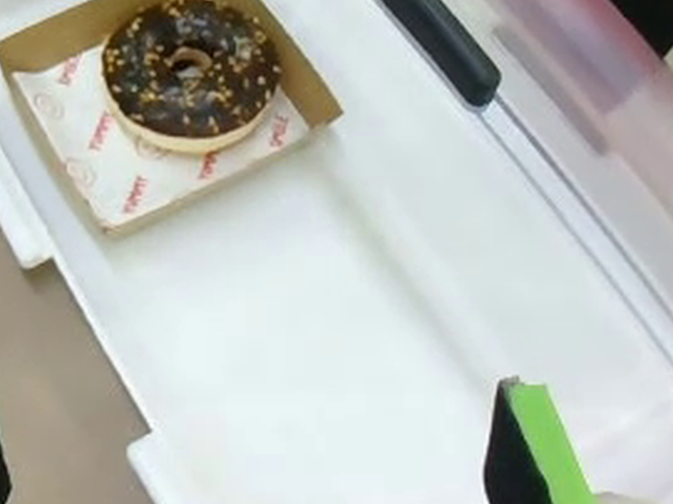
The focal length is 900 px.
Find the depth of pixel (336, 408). Pixel (336, 408) sits about 42.8cm away.
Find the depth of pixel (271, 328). Pixel (271, 328) sits about 43.8cm away.
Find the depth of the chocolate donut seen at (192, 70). The chocolate donut seen at (192, 70) sits about 46.2cm away.
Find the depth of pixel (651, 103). Pixel (651, 103) sits about 31.6cm away.
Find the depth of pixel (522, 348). Pixel (522, 348) sits about 45.8cm away.
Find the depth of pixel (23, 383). Pixel (23, 383) sits about 41.1cm away.
